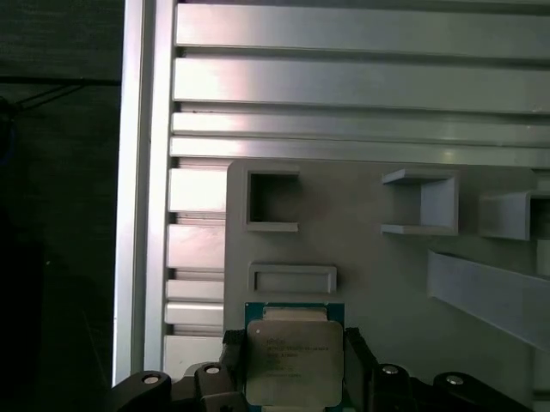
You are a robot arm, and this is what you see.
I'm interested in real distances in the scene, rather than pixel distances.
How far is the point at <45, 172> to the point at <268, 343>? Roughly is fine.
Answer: 122 cm.
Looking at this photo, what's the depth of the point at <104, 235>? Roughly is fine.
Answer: 109 cm.
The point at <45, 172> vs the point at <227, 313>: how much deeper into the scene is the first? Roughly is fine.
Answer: 87 cm.
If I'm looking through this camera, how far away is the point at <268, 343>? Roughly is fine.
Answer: 15 cm.
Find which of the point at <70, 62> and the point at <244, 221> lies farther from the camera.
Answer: The point at <70, 62>.
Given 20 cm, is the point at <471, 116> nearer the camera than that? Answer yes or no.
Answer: No.
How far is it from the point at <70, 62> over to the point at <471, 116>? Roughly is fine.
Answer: 125 cm.
